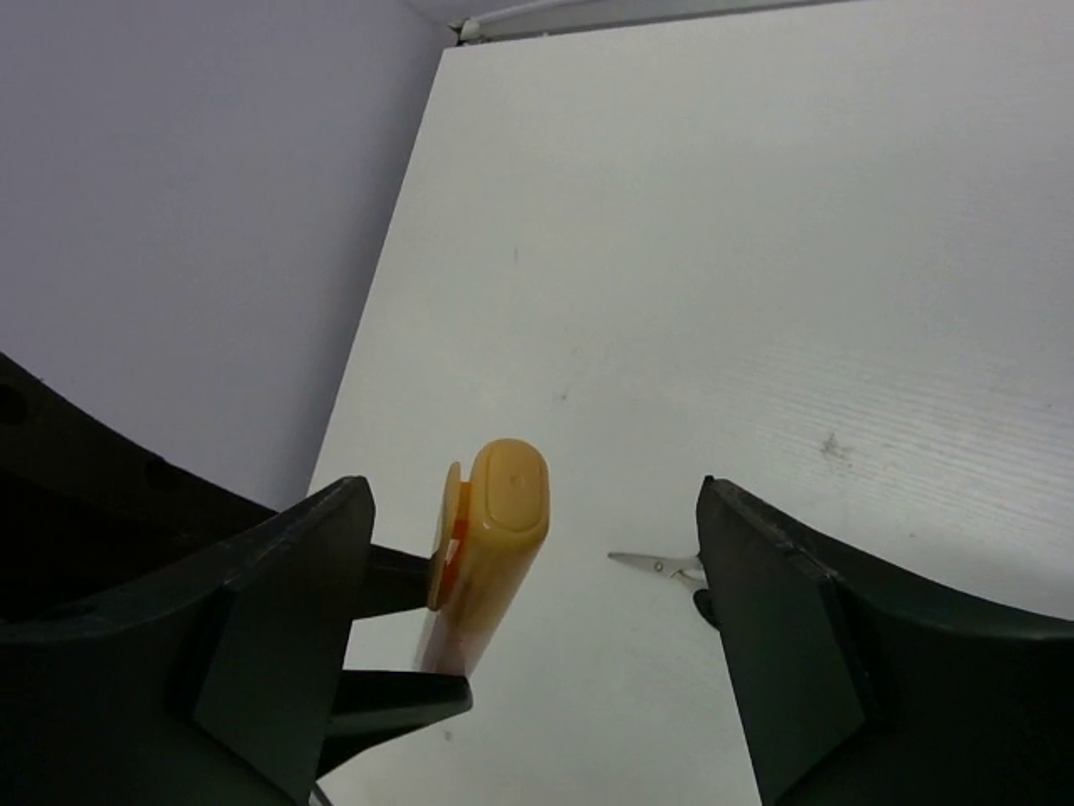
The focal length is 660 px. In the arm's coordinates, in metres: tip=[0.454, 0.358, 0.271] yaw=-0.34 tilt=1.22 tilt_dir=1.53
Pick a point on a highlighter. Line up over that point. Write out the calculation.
Highlighter: at (495, 538)
Spot straight below the gripper: (860, 537)
Offset right in the picture ≈ 0.015 m (measured parallel to the ground, though from here the point appears left of the landing spot)
Offset up in the picture ≈ -0.012 m
Picture right, in the arm's axes = (cos(yaw), sin(yaw)) = (cos(-0.34), sin(-0.34)) = (0.943, -0.333)
Picture up, in the arm's axes = (-sin(yaw), cos(yaw)) = (0.333, 0.943)
Move = offset right · picture right + offset up · picture up = 0.015 · (0.943, -0.333) + (-0.012) · (0.333, 0.943) = (0.010, -0.016) m
New position = tip + move = (0.454, 0.358) + (0.010, -0.016) = (0.464, 0.342) m
Length of the move = √(0.010² + (-0.016)²) = 0.019 m
Lined up before moving (within 0.02 m)? 0.019 < 0.02, so yes
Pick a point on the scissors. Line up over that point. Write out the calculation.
Scissors: at (663, 566)
Spot straight below the gripper: (860, 537)
Offset right in the picture ≈ -0.116 m
Offset up in the picture ≈ -0.014 m
Picture right, in the arm's axes = (cos(yaw), sin(yaw)) = (cos(-0.34), sin(-0.34)) = (0.943, -0.333)
Picture up, in the arm's axes = (-sin(yaw), cos(yaw)) = (0.333, 0.943)
Move = offset right · picture right + offset up · picture up = -0.116 · (0.943, -0.333) + (-0.014) · (0.333, 0.943) = (-0.114, 0.025) m
New position = tip + move = (0.454, 0.358) + (-0.114, 0.025) = (0.340, 0.383) m
Length of the move = √((-0.114)² + 0.025²) = 0.117 m
Lined up before moving (within 0.02 m)? 0.117 ≥ 0.02, so no
